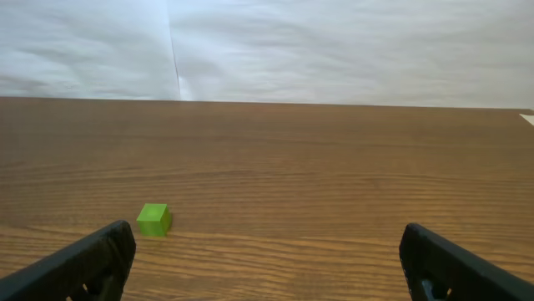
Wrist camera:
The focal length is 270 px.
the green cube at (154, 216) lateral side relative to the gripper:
left
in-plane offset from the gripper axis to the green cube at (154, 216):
12 cm to the left, 13 cm down
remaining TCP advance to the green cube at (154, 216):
16 cm
